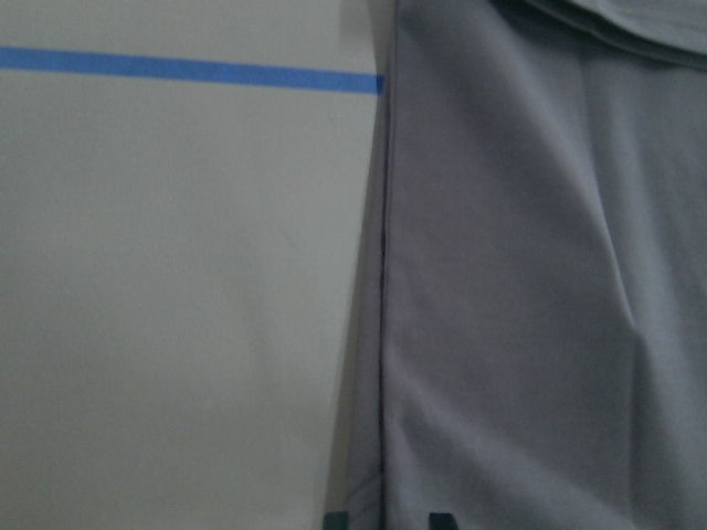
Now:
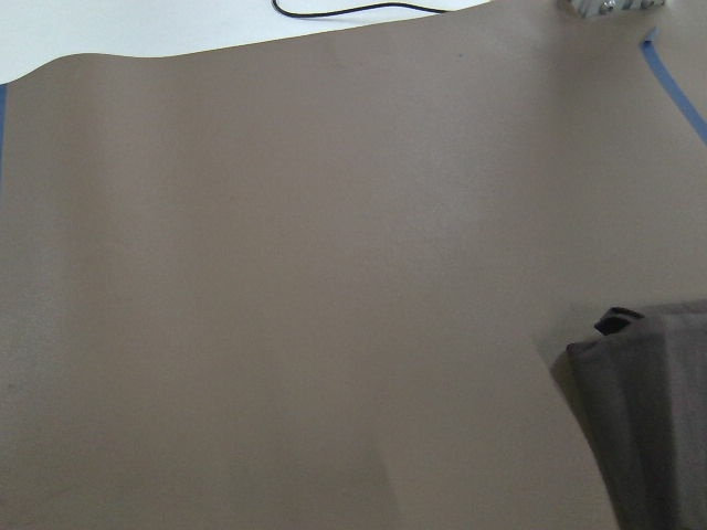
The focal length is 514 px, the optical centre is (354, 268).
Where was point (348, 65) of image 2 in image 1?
out of view
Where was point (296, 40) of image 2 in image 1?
out of view
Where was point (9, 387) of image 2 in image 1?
out of view
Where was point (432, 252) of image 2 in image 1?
out of view
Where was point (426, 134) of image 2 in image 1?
out of view
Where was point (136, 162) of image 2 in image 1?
out of view
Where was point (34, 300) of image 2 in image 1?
out of view
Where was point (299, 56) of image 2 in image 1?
out of view
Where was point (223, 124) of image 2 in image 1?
out of view
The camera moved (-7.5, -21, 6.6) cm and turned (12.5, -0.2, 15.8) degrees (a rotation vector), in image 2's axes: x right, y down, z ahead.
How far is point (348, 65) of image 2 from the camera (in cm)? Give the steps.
In image 1: out of view, so can't triangulate
Depth ≈ 33.7 cm
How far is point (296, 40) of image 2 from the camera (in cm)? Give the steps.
In image 1: out of view, so can't triangulate
Depth ≈ 34.5 cm
